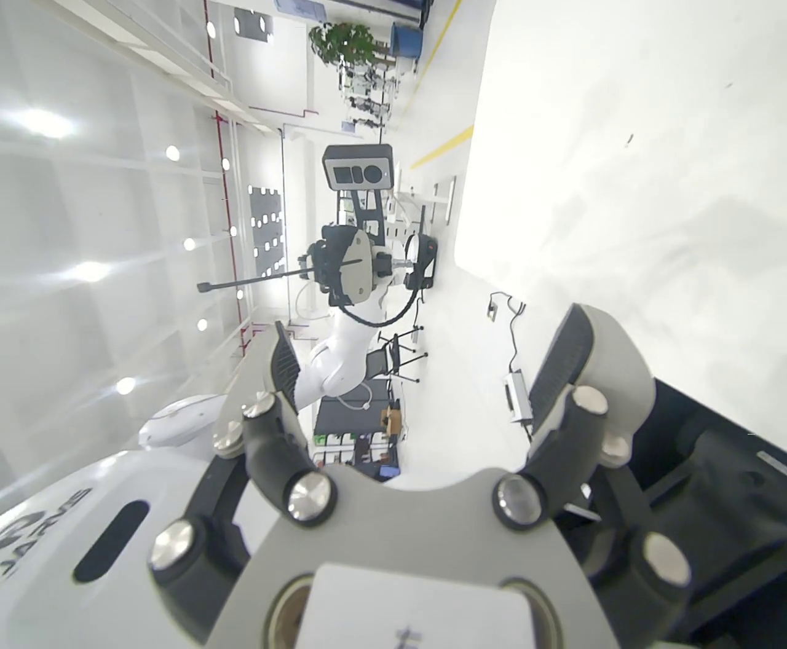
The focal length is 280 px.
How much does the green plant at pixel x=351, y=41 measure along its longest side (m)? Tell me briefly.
Roughly 1.01 m.
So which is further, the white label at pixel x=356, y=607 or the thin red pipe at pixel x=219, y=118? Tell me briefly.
The thin red pipe.
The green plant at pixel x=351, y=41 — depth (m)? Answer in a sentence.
The green plant at pixel x=351, y=41 sits about 4.29 m away.
